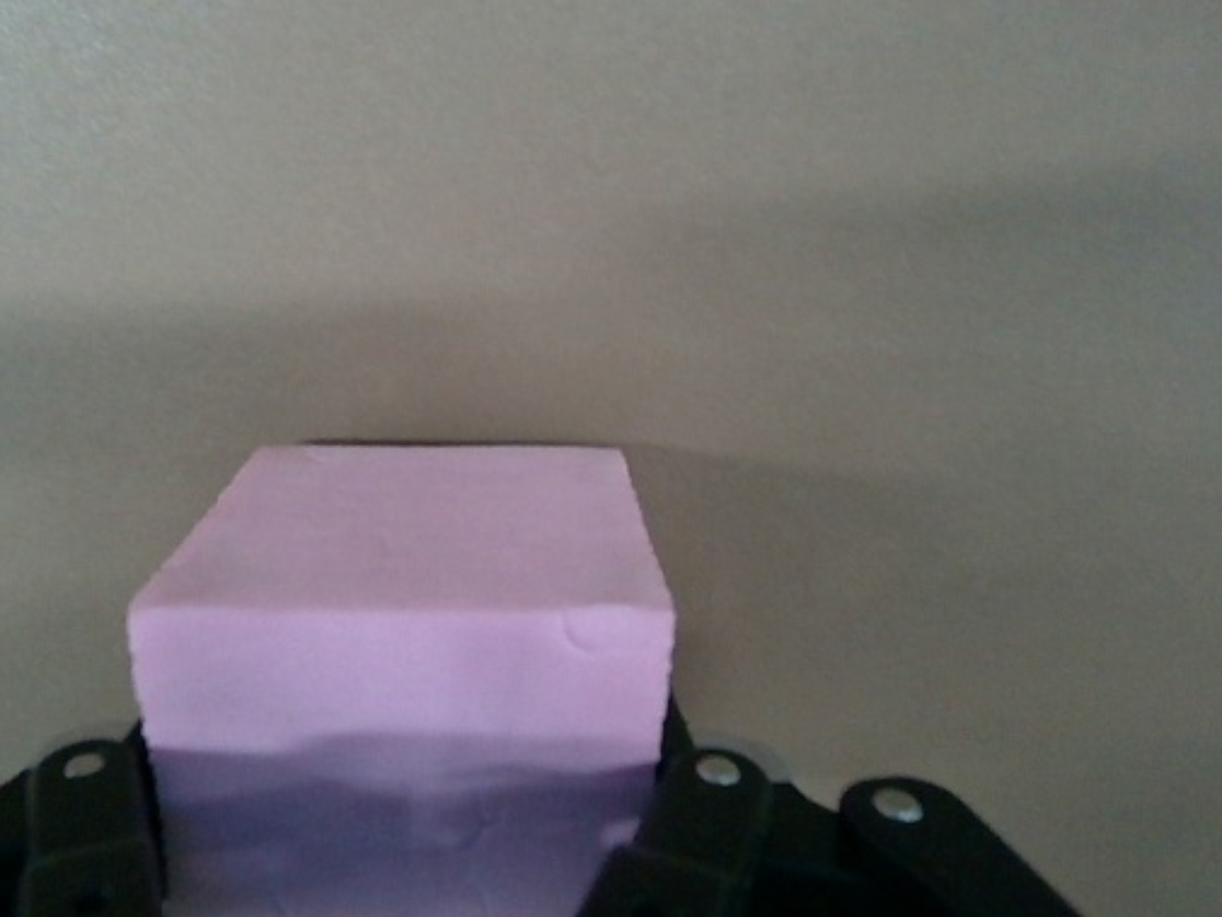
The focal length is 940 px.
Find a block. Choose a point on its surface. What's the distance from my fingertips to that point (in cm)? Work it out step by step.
Where the fingertips would meet: pixel (427, 703), depth ≈ 16.4 cm
Block: pixel (400, 652), depth ≈ 10.5 cm
Forward = object depth − fingertip depth = 10.5 − 16.4 = -5.9 cm
Right of the fingertips ≈ 0.1 cm
Down from the fingertips ≈ -2.8 cm
Distance = √(forward² + right² + down²) = √((-5.9)² + 0.1² + (-2.8)²) = 6.5 cm
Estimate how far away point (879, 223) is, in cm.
15.4
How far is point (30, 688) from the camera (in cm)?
18.6
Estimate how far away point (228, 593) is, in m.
0.107
